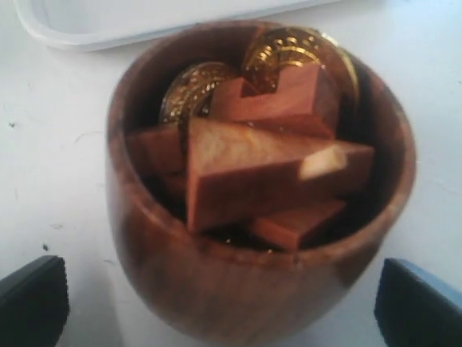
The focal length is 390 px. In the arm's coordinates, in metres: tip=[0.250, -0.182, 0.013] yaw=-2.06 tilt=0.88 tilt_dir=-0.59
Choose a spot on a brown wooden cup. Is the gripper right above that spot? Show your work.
Brown wooden cup: at (258, 240)
Spot straight below the gripper: (222, 278)
Gap right in the image ≈ 0.001 m
Gap up in the image ≈ -0.005 m, ignoring height (the point only appears above the landing spot because of the viewpoint)
Image right, in the arm's axes = (cos(yaw), sin(yaw)) = (cos(-2.06), sin(-2.06)) = (-0.470, -0.883)
Image up, in the arm's axes = (-sin(yaw), cos(yaw)) = (0.883, -0.470)
Move = gap right × image right + gap up × image up = 0.001 × (-0.470, -0.883) + (-0.005) × (0.883, -0.470) = (-0.005, 0.001) m
Goal = tip + move = (0.250, -0.182) + (-0.005, 0.001) = (0.245, -0.181) m
Length of the move = √((-0.005)² + 0.001²) = 0.005 m
Lined up (within 0.02 m)? 0.005 < 0.02, so yes
